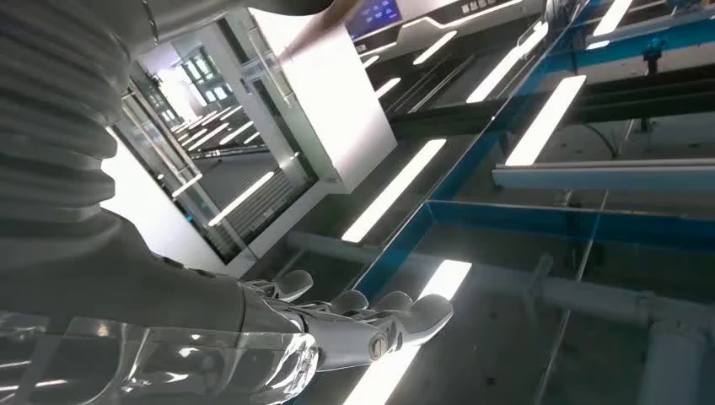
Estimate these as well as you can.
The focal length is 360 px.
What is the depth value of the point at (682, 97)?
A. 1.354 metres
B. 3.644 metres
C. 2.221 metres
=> C.
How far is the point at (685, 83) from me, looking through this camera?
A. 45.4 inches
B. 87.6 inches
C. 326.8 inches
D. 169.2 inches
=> B.
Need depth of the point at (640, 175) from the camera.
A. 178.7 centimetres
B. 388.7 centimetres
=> A.
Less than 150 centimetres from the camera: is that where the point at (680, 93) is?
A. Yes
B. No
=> B.
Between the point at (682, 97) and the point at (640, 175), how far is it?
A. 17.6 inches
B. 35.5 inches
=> B.
